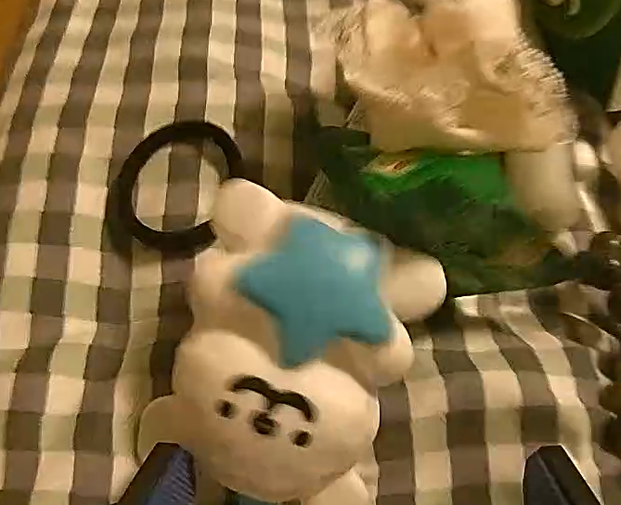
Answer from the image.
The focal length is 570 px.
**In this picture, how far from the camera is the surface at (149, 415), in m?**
Roughly 0.119 metres

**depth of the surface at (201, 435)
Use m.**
Roughly 0.106 metres

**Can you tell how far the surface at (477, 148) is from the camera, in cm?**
Roughly 13.2 centimetres

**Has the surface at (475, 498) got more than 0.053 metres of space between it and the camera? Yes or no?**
Yes

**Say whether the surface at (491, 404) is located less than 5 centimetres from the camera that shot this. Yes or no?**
No

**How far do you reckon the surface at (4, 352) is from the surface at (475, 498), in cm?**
Roughly 12.1 centimetres

